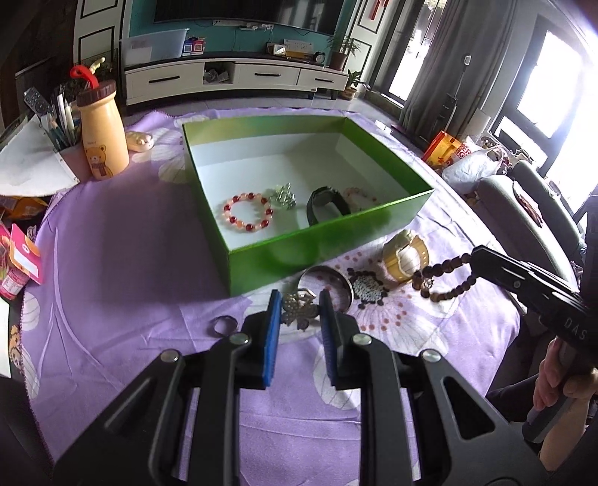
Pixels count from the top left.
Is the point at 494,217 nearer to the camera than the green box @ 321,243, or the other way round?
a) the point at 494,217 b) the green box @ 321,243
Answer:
b
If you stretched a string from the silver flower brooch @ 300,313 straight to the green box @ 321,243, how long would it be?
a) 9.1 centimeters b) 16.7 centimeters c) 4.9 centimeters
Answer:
a
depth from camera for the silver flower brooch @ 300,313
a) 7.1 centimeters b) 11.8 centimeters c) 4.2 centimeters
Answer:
b
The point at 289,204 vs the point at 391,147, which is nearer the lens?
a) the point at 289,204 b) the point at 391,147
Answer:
a
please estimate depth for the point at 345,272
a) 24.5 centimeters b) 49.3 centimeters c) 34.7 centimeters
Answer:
a
